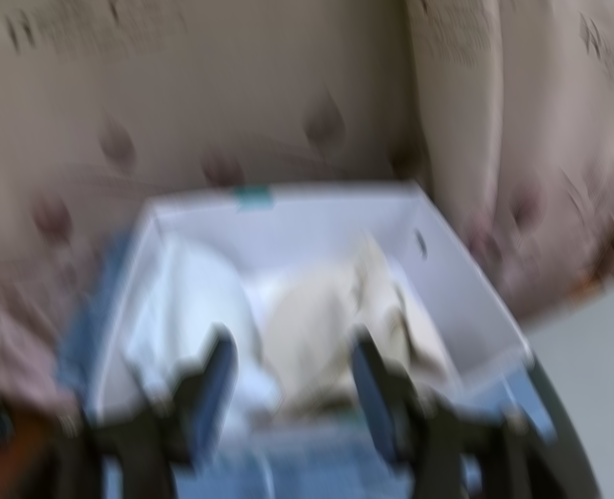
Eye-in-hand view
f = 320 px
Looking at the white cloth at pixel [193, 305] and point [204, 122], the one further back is point [204, 122].
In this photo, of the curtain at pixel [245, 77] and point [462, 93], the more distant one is the curtain at pixel [245, 77].
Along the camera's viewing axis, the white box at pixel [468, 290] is 27 cm out.
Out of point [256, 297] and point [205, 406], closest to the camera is point [205, 406].
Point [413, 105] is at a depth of 42 cm.
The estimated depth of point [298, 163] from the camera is 47 cm.
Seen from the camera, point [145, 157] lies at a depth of 40 cm.
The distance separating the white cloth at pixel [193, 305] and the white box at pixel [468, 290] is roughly 25 cm.
